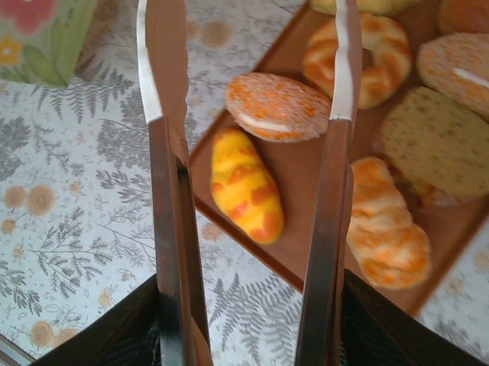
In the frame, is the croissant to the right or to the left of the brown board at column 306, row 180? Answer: Right.
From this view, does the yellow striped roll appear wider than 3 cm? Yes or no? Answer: Yes.
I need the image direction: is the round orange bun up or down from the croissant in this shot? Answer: Up.
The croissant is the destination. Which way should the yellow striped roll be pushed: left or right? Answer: Right.
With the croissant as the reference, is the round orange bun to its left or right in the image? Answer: Left.
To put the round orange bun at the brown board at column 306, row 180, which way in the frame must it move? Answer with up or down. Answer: Down.
